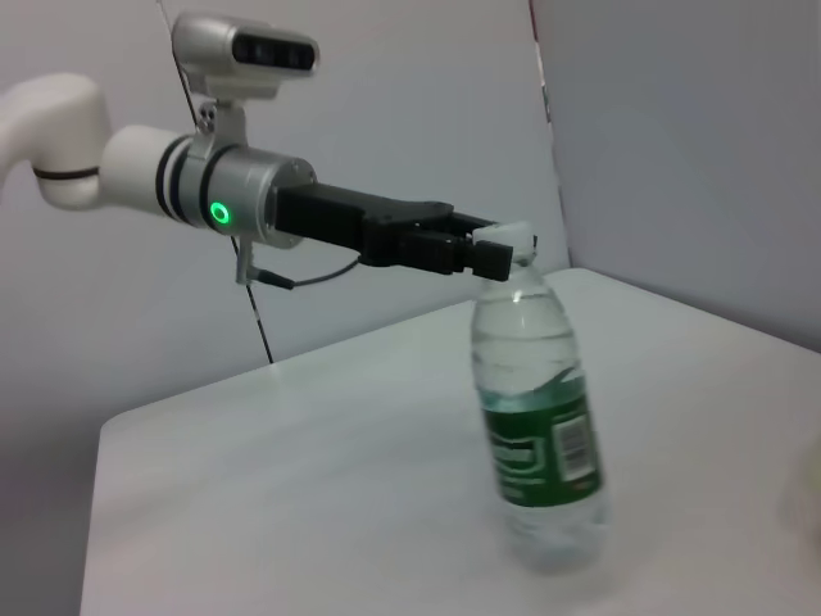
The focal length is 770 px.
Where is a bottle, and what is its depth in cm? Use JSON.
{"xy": [529, 377], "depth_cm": 41.9}
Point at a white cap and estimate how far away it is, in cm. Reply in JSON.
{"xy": [517, 234], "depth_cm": 41.9}
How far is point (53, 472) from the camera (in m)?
0.855
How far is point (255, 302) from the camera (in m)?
0.892
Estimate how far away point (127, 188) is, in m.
0.472
